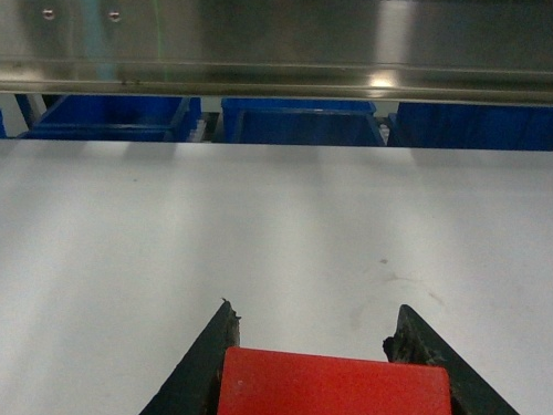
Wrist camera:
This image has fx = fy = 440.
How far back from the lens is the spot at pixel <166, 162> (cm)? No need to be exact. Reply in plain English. It's 49 cm away.
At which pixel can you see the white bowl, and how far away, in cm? I can't spot any white bowl.
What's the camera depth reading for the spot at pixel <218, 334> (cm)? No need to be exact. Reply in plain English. The spot at pixel <218, 334> sits about 8 cm away.
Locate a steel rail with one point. <264, 37>
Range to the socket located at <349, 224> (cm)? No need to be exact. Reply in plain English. I don't see any socket in this image.
